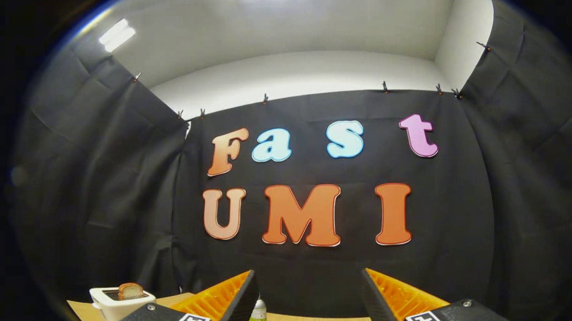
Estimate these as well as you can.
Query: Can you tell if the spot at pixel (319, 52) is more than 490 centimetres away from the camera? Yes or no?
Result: No
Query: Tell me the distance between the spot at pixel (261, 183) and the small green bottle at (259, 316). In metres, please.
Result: It's about 0.731 metres.
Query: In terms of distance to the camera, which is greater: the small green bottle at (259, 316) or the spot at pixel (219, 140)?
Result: The spot at pixel (219, 140).
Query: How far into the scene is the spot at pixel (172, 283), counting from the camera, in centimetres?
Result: 90.4 centimetres, roughly.
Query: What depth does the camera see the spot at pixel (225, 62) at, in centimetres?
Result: Maybe 228.4 centimetres.
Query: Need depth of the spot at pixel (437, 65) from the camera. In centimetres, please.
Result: Maybe 168.0 centimetres.
